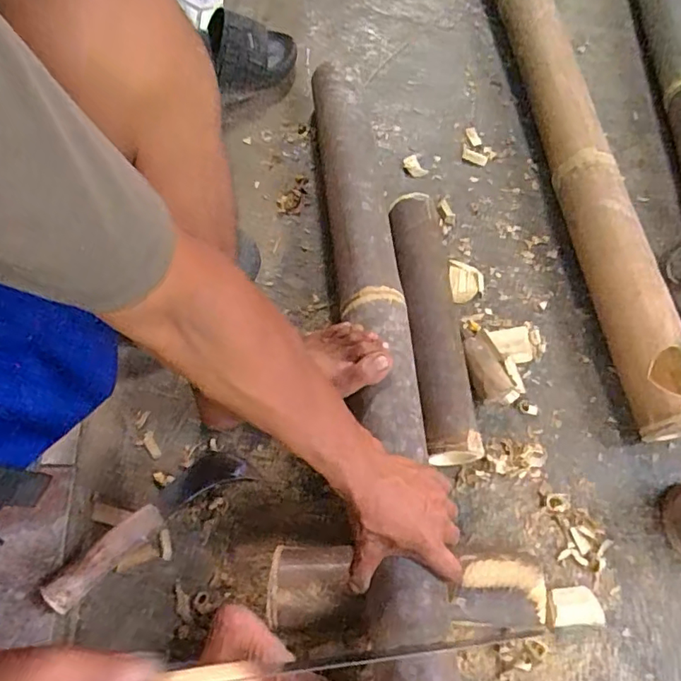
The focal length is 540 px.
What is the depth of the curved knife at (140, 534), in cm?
60.1
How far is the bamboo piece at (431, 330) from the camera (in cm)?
68.9
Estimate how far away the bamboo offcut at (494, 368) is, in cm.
67.7
